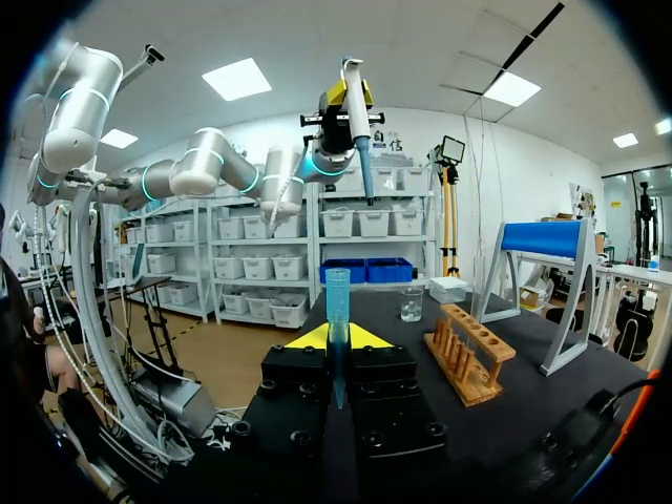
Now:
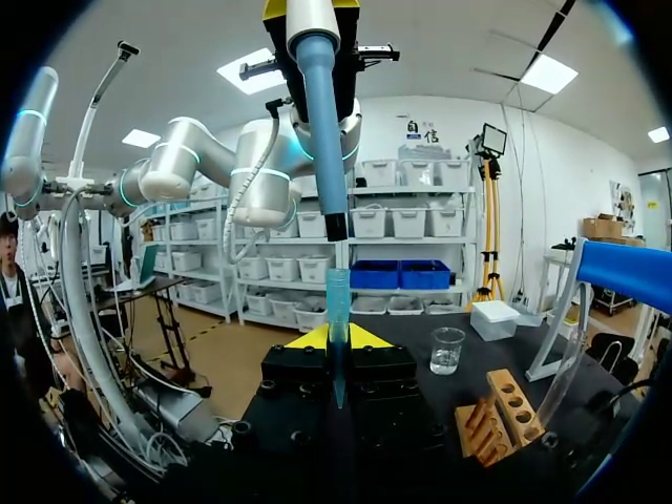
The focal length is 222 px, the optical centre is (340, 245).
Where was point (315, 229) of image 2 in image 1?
[288, 230]
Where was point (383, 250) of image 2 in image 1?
[351, 248]
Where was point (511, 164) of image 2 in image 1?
[470, 170]
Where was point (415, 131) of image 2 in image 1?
[380, 141]
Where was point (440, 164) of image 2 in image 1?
[403, 171]
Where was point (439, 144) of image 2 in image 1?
[402, 152]
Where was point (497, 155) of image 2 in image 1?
[455, 163]
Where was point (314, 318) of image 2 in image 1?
[290, 312]
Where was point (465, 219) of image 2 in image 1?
[425, 220]
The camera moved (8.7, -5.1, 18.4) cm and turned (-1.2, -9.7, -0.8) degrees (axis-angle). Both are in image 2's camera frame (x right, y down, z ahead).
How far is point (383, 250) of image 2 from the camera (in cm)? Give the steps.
Same point in image 1: (351, 248)
Lens distortion: small
Without the rotation = (351, 248) rotated by (1.2, 9.7, 0.8) degrees = (389, 244)
Shift in x = 389 - 383 = 6 px, too small to triangulate
Depth by eye: about 232.8 cm
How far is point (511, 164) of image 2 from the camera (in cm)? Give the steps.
Same point in image 1: (470, 170)
Lens distortion: too large to triangulate
Depth by eye: about 188.3 cm
